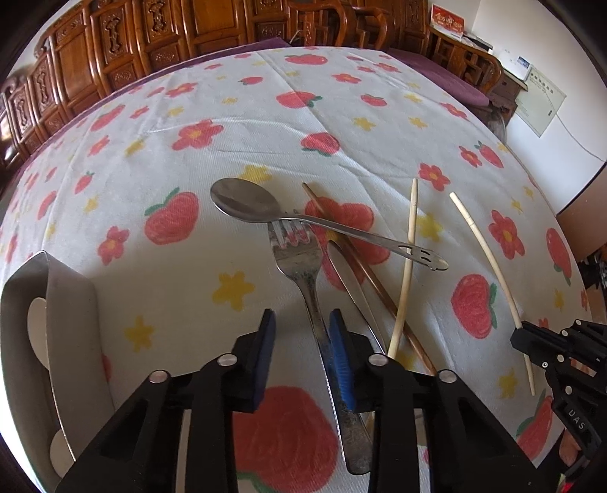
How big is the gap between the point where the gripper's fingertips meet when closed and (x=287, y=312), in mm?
9

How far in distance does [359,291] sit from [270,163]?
123 mm

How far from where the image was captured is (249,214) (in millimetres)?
146

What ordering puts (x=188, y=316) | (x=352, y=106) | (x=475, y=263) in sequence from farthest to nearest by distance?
(x=352, y=106)
(x=475, y=263)
(x=188, y=316)

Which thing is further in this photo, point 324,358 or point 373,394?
point 324,358

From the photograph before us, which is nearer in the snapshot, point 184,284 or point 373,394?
point 373,394

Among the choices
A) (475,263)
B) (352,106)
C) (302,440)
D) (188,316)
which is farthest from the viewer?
(352,106)

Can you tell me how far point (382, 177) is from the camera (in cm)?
18.1

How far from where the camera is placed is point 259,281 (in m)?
0.139

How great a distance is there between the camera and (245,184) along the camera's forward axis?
15.9 cm

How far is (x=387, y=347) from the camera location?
125 mm

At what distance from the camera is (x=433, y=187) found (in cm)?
18.1

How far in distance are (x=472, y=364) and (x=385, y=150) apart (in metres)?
0.198

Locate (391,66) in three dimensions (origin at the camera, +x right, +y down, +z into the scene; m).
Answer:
(0.182, -0.394, 0.334)

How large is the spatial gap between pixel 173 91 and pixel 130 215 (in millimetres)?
257

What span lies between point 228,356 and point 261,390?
0.72 inches

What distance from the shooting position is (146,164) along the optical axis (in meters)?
0.184

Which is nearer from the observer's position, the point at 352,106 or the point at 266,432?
the point at 266,432

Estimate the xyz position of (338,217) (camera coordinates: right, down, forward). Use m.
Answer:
(0.025, -0.029, 0.161)

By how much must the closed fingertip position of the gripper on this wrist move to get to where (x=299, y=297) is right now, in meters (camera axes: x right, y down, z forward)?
(-0.002, -0.011, 0.006)

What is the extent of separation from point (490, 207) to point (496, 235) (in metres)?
0.035

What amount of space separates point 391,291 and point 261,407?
10.4 cm

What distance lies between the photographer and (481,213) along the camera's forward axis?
0.570 feet

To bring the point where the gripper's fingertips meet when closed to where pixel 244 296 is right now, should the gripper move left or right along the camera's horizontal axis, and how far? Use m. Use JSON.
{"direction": "left", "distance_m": 0.034}

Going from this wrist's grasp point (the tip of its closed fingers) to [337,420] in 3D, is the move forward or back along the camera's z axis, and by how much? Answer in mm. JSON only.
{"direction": "back", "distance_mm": 27}

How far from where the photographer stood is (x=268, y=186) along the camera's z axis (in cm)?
17.0

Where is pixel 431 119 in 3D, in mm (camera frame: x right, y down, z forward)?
(174, -188, 240)
